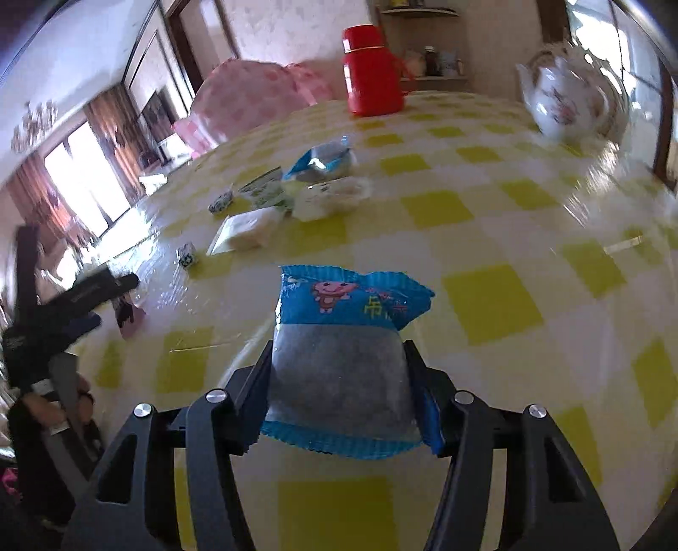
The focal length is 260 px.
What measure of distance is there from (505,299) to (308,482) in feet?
0.52

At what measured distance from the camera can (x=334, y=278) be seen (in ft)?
0.39

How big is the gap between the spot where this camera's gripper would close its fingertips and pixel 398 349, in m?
0.04

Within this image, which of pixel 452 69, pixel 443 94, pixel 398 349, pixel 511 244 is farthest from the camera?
pixel 452 69

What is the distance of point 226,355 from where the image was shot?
0.16 metres

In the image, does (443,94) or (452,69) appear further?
(452,69)

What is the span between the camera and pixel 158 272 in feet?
0.87

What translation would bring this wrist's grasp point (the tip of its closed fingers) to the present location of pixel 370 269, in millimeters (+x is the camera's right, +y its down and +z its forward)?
(20, -45, 59)

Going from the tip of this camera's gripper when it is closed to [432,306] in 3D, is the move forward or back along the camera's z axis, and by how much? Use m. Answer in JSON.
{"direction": "forward", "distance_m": 0.027}

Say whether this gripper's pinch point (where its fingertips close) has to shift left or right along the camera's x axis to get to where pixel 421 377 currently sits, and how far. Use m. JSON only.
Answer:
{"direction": "right", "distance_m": 0.028}

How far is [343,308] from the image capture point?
101 millimetres

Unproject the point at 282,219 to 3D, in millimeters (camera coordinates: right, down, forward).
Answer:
(-62, -65, 266)

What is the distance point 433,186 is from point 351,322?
21.3 centimetres

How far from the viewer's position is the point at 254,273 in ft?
0.71

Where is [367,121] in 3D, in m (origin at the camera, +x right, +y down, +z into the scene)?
(0.058, -0.347, 0.489)

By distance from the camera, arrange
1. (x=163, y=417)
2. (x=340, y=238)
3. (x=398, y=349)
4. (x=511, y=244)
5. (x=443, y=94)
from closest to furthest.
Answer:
(x=163, y=417) < (x=398, y=349) < (x=511, y=244) < (x=340, y=238) < (x=443, y=94)

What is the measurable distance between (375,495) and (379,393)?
0.203 ft

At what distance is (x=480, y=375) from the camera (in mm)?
119

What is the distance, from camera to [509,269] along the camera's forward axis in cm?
15.9

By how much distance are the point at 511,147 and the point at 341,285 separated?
0.38 meters

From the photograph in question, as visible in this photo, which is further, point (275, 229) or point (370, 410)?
point (275, 229)

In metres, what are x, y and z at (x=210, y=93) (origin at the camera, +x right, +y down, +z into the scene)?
(-0.611, -0.881, 0.875)

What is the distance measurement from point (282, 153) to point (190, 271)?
30.4 cm

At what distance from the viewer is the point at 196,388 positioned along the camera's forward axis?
14.9 cm

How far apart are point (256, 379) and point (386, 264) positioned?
132 millimetres

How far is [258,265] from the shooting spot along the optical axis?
222mm

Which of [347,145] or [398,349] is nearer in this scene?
[398,349]
